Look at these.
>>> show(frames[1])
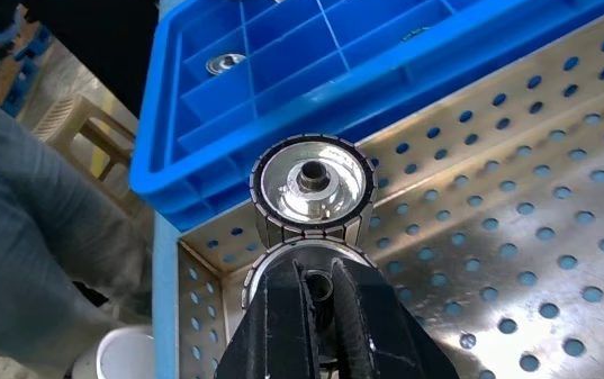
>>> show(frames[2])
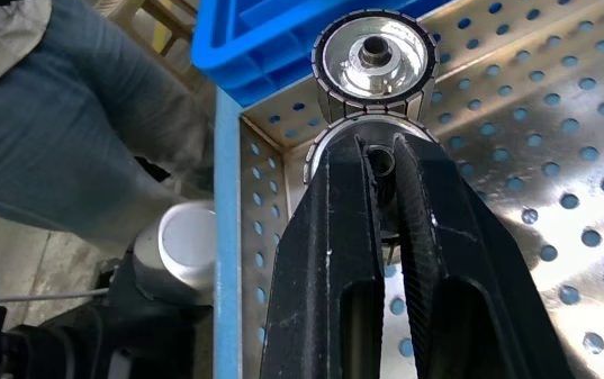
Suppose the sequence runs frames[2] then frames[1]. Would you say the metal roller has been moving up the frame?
No.

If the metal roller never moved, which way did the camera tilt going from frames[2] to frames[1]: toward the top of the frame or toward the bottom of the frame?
Toward the top of the frame.

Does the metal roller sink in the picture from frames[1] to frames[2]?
No.

